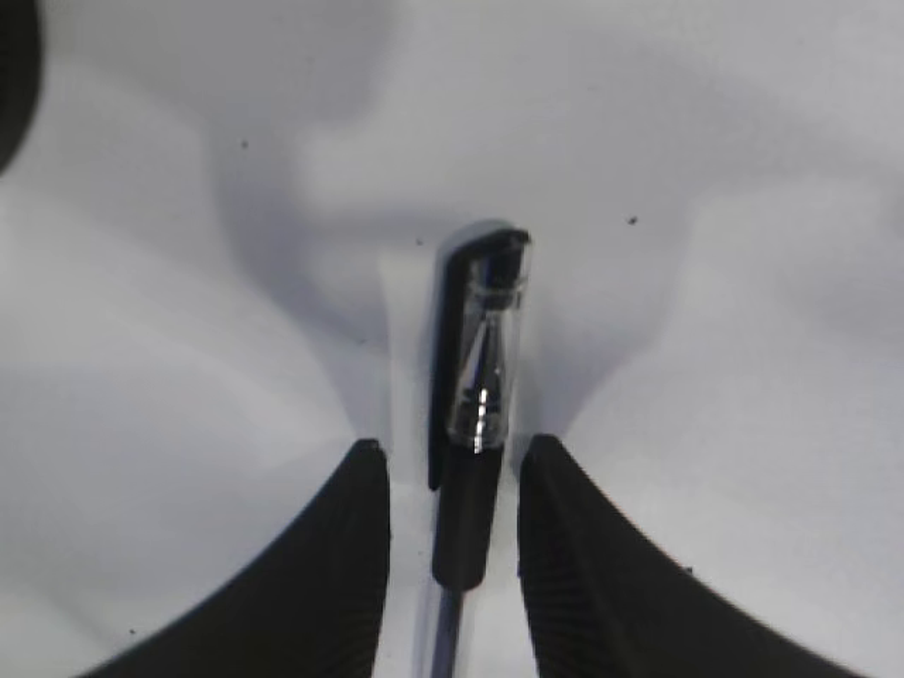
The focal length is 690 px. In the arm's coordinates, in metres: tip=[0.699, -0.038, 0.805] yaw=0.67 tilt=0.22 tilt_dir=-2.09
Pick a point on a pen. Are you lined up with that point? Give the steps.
Pen: pixel (485, 353)
Spot straight below the gripper: (448, 457)
Offset right in the image ≈ 0.006 m
Offset up in the image ≈ 0.021 m
Image right, in the arm's axes = (cos(yaw), sin(yaw)) = (cos(0.67), sin(0.67)) = (0.784, 0.621)
Image up, in the arm's axes = (-sin(yaw), cos(yaw)) = (-0.621, 0.784)
Move = offset right · image right + offset up · image up = 0.006 · (0.784, 0.621) + 0.021 · (-0.621, 0.784) = (-0.008, 0.020) m
New position = tip + move = (0.699, -0.038) + (-0.008, 0.020) = (0.691, -0.018) m
Length of the move = √((-0.008)² + 0.020²) = 0.022 m
Lined up (within 0.02 m)? 0.022 ≥ 0.02, so no
